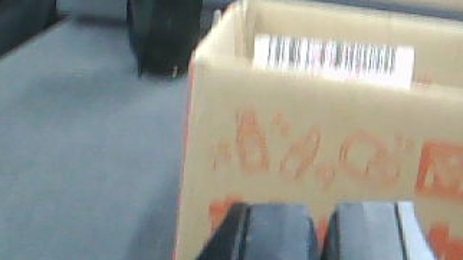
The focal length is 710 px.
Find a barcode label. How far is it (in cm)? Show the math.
Location: (387, 65)
Edges: (255, 54), (413, 67)
Size in pixels = √((413 − 255)² + (67 − 54)²) = 159 px
True size ≈ 10.0 cm
Depth = focal length × true size ÷ size in pixels = 710 × 10.0 ÷ 159 = 44.7 cm
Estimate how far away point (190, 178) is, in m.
0.31
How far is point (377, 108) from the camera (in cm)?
29.9
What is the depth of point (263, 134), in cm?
30.3
